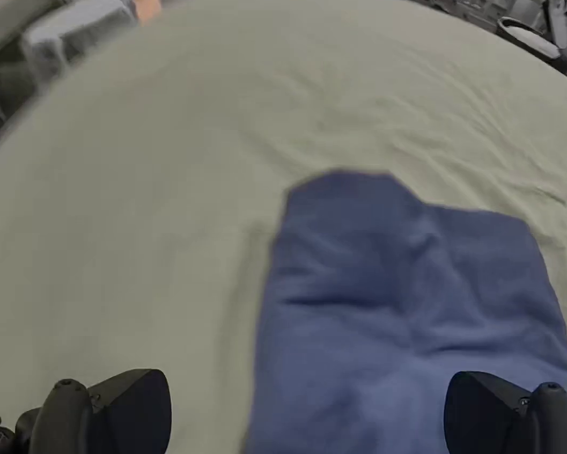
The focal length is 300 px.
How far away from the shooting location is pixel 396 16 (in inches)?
22.80

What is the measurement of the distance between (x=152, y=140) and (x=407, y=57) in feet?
1.371

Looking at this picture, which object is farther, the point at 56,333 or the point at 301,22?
the point at 301,22

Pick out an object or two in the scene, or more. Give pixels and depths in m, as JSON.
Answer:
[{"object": "shirt", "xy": [399, 323], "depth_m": 0.187}]

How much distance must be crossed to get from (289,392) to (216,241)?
117 millimetres

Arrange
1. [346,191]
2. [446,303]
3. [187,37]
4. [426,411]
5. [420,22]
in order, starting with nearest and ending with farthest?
1. [426,411]
2. [446,303]
3. [346,191]
4. [187,37]
5. [420,22]

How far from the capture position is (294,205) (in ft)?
0.773

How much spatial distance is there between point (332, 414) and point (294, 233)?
4.87 inches

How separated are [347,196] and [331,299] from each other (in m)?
0.086

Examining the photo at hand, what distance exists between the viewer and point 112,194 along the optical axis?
0.244 metres

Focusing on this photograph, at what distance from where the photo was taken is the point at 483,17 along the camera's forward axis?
9.006ft

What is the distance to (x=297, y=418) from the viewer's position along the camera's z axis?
0.498ft

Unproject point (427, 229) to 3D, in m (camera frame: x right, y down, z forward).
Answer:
(0.111, 0.001, 0.220)

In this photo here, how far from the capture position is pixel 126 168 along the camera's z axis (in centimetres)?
26.0

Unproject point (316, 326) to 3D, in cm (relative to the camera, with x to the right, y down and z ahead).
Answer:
(2.0, 6.3, 18.4)

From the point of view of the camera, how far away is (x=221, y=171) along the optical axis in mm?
259

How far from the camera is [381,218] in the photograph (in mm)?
221

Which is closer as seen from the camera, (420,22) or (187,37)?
(187,37)
